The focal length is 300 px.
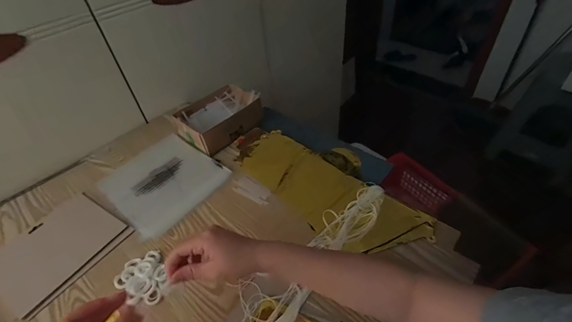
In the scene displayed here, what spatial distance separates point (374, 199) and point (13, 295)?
2.106 ft

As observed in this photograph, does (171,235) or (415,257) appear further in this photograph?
(171,235)

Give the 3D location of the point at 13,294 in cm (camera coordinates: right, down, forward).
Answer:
(-44.6, 21.8, 48.6)

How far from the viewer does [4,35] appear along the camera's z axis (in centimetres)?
54.9

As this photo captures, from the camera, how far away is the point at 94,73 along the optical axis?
660 millimetres

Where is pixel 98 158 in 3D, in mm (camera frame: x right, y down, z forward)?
(-455, -7, 722)

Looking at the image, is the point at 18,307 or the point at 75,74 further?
the point at 75,74

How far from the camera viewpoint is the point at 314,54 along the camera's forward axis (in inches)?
50.57

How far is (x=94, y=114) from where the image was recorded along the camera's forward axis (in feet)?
2.223

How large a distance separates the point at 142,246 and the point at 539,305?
55.7 cm

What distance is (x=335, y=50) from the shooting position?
1275 millimetres

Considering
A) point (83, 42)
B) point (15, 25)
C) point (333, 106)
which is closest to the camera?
point (15, 25)

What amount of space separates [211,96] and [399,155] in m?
0.683

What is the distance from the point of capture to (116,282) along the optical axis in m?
0.485

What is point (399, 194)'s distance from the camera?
115.3cm

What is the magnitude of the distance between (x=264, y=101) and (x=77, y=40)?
2.338ft

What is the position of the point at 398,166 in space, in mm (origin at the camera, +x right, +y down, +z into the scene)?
(415, 19, 1091)

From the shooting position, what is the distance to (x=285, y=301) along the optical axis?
0.448 meters

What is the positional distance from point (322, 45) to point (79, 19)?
87.7cm

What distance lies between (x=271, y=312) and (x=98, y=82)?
0.612m

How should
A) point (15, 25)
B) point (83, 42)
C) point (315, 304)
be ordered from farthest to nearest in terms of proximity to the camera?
point (83, 42)
point (15, 25)
point (315, 304)

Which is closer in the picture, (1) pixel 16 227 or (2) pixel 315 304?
(2) pixel 315 304

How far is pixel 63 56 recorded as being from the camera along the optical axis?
0.609m
